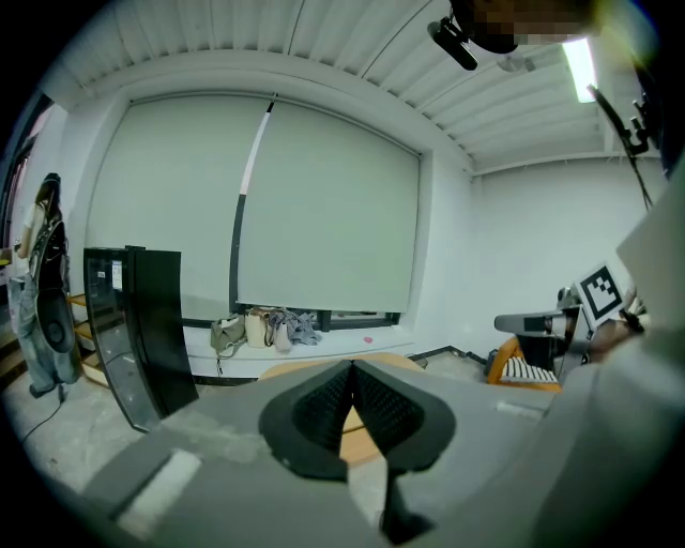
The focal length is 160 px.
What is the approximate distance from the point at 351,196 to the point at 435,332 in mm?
1780

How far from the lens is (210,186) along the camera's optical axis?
90.5 centimetres

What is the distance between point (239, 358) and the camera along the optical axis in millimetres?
959

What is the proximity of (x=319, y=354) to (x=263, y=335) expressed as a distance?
44.4 cm

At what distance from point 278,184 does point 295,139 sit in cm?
45.0

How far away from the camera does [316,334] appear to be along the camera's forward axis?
49.90 inches

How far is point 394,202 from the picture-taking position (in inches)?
59.32

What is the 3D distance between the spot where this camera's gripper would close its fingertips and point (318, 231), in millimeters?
1285

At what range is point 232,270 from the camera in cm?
110.2

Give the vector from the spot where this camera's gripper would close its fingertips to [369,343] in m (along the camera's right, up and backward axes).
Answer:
(0.206, -0.545, -1.284)

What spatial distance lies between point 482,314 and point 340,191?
2.278 meters

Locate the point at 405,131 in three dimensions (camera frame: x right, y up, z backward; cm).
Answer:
(61.0, 151.6, -127.2)

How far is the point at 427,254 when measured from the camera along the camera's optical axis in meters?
1.532

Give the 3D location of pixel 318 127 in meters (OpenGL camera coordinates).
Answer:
(-0.250, 1.353, -1.137)

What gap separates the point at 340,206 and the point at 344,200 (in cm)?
5.9

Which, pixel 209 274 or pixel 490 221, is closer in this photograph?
pixel 209 274

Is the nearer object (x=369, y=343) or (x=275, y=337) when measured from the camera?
(x=275, y=337)

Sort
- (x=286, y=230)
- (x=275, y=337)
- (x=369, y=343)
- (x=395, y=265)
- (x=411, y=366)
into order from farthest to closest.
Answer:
(x=395, y=265)
(x=369, y=343)
(x=286, y=230)
(x=275, y=337)
(x=411, y=366)

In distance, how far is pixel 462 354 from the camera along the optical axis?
1.780 meters

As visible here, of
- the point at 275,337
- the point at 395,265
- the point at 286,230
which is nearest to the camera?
the point at 275,337

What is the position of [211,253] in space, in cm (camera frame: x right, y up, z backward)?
(-100.4, 18.0, -99.1)

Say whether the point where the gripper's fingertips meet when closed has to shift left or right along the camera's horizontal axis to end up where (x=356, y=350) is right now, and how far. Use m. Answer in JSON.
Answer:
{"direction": "right", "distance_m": 0.084}

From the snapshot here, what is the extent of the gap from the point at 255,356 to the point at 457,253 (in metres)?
2.317

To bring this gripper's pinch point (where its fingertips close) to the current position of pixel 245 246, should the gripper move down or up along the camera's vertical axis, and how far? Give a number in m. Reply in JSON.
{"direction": "up", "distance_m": 0.294}

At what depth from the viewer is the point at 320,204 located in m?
1.268

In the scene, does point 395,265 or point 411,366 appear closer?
point 411,366

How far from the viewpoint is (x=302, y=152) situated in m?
1.137
